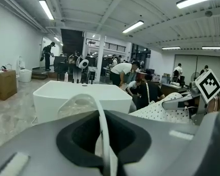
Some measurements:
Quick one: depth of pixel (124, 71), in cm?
Approximately 211.6 cm

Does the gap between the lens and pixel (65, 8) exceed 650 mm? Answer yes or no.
Yes

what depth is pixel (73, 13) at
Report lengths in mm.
Approximately 1957 mm

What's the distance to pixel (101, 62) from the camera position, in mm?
Approximately 4293 mm

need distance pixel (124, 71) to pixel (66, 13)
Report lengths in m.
Approximately 3.251 m

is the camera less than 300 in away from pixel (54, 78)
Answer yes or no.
Yes

